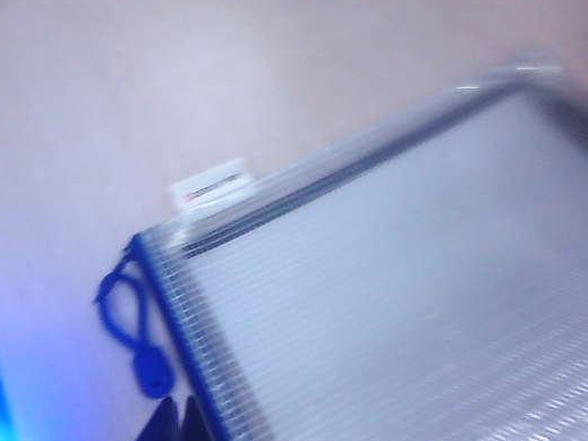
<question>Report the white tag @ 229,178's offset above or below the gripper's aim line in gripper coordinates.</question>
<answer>Down 46 millimeters.</answer>
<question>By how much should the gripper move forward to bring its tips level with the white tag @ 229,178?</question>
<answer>About 170 millimeters.</answer>
